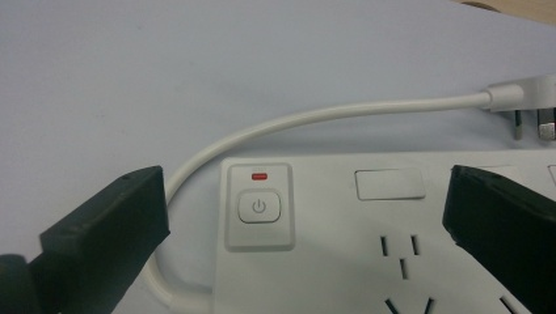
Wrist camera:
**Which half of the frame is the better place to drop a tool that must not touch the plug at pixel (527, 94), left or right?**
left

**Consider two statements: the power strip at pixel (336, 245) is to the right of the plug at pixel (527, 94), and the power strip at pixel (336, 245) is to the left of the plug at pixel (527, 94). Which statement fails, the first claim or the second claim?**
the first claim

